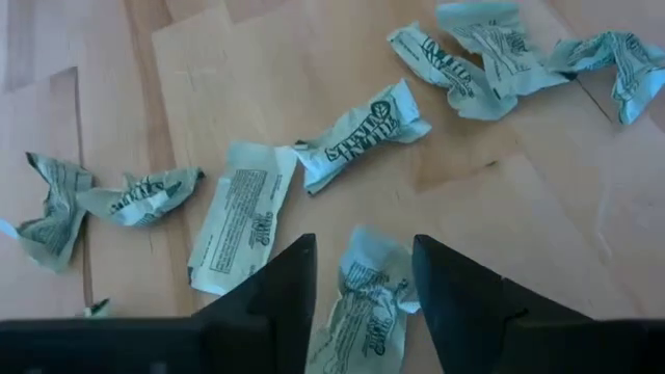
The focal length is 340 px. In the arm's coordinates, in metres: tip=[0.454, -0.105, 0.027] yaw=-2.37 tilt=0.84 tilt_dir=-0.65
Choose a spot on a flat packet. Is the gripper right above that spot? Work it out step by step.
Flat packet: at (238, 216)
Going straight down, the gripper lands at: (366, 248)
Gap right in the picture ≈ -0.049 m
Gap up in the picture ≈ 0.017 m
Picture right, in the arm's axes = (cos(yaw), sin(yaw)) = (cos(-2.37), sin(-2.37)) = (-0.717, -0.697)
Picture up, in the arm's axes = (-sin(yaw), cos(yaw)) = (0.697, -0.717)
Move = gap right × picture right + gap up × picture up = -0.049 × (-0.717, -0.697) + 0.017 × (0.697, -0.717) = (0.047, 0.022) m
Goal = tip + move = (0.454, -0.105) + (0.047, 0.022) = (0.501, -0.083) m
Length of the move = √(0.047² + 0.022²) = 0.052 m
Lined up (within 0.02 m)? 0.052 ≥ 0.02, so no
